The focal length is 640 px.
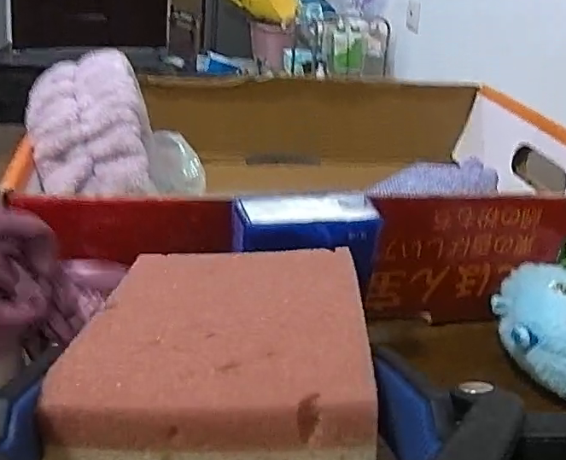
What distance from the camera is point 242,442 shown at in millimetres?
109

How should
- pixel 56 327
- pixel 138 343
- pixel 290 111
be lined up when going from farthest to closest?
pixel 290 111
pixel 56 327
pixel 138 343

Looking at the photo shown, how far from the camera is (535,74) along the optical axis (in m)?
1.21

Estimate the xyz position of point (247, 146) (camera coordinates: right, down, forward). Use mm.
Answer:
(-27, -64, 486)

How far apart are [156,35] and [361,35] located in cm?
309.1

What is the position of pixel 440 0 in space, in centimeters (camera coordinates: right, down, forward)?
(44.4, -62.3, 164.1)

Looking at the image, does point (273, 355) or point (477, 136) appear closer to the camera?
point (273, 355)

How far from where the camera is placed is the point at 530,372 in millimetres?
264

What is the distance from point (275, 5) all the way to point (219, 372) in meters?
2.57

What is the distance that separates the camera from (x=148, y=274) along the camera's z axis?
0.16 meters

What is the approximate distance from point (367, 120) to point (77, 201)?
1.001 ft

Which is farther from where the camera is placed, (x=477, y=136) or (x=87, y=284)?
(x=477, y=136)

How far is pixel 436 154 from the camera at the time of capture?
523 millimetres

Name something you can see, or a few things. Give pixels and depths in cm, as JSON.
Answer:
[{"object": "sponge", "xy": [217, 366], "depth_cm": 12.0}, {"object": "lilac fluffy cloth", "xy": [84, 128], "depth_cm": 28.1}, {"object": "blue tissue pack", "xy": [306, 221], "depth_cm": 23.6}, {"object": "cardboard box", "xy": [312, 137], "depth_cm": 49.4}]

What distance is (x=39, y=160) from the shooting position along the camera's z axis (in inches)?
11.07

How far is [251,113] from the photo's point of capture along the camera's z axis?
1.561 feet

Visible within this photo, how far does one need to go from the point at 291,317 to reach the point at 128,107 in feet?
0.58

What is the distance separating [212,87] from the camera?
46.4 cm
